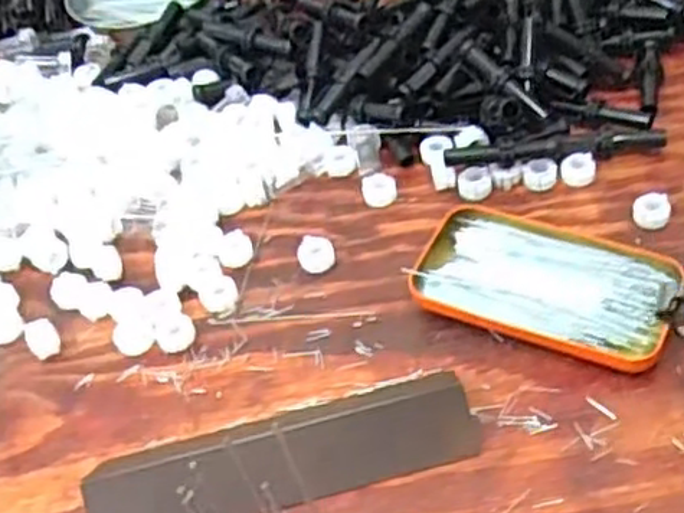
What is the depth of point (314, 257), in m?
0.529
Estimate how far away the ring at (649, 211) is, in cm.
52.7
